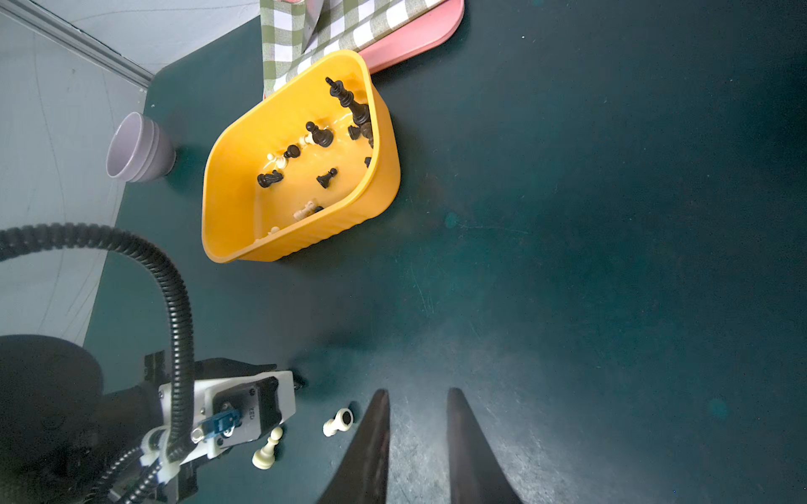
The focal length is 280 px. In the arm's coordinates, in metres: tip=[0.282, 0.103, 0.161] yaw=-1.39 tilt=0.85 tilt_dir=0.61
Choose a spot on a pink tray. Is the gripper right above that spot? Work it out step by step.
Pink tray: at (430, 30)
Where the gripper would land: (492, 367)
Error right in the image ≈ -0.040 m
Error up in the image ≈ 0.332 m
Image right, in the arm's axes = (cos(yaw), sin(yaw)) = (cos(-1.39), sin(-1.39)) = (0.180, -0.984)
Image up, in the arm's axes = (-sin(yaw), cos(yaw)) = (0.984, 0.180)
Move = error right × image right + error up × image up = -0.040 × (0.180, -0.984) + 0.332 × (0.984, 0.180) = (0.319, 0.099) m
New position = tip + move = (0.282, 0.103) + (0.319, 0.099) = (0.601, 0.202) m
Distance to move = √(0.319² + 0.099²) = 0.334 m
Lined up (within 0.02 m)? 0.334 ≥ 0.02, so no
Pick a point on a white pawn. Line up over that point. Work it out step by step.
White pawn: at (265, 455)
Where the gripper would land: (492, 367)
Error right in the image ≈ -0.236 m
Error up in the image ≈ -0.090 m
Image right, in the arm's axes = (cos(yaw), sin(yaw)) = (cos(-1.39), sin(-1.39)) = (0.180, -0.984)
Image up, in the arm's axes = (-sin(yaw), cos(yaw)) = (0.984, 0.180)
Move = error right × image right + error up × image up = -0.236 × (0.180, -0.984) + (-0.090) × (0.984, 0.180) = (-0.131, 0.216) m
New position = tip + move = (0.282, 0.103) + (-0.131, 0.216) = (0.151, 0.319) m
Distance to move = √((-0.131)² + 0.216²) = 0.253 m
Lined up before moving (within 0.02 m)? 0.253 ≥ 0.02, so no
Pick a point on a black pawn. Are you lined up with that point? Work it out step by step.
Black pawn: at (323, 179)
Where the gripper would land: (492, 367)
Error right in the image ≈ -0.179 m
Error up in the image ≈ 0.189 m
Image right, in the arm's axes = (cos(yaw), sin(yaw)) = (cos(-1.39), sin(-1.39)) = (0.180, -0.984)
Image up, in the arm's axes = (-sin(yaw), cos(yaw)) = (0.984, 0.180)
Move = error right × image right + error up × image up = -0.179 × (0.180, -0.984) + 0.189 × (0.984, 0.180) = (0.154, 0.210) m
New position = tip + move = (0.282, 0.103) + (0.154, 0.210) = (0.436, 0.313) m
Distance to move = √(0.154² + 0.210²) = 0.260 m
Lined up (within 0.02 m)? 0.260 ≥ 0.02, so no
